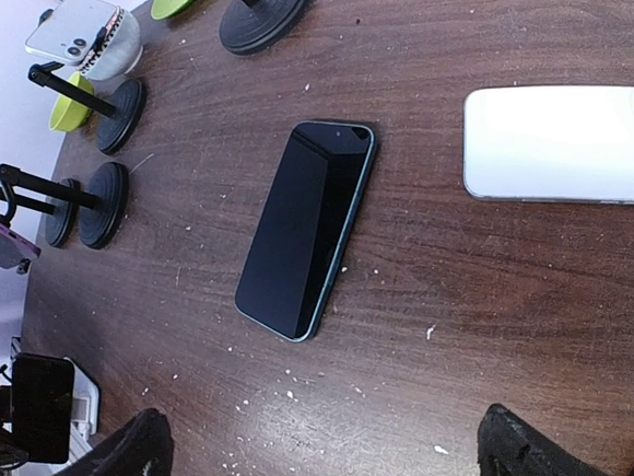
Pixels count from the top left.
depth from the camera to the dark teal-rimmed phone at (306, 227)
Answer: Depth: 244 millimeters.
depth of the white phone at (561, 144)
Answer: Depth: 170 millimeters.
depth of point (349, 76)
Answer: Depth: 263 millimeters.
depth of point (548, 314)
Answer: Depth: 164 millimeters.
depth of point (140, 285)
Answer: Depth: 342 millimeters.
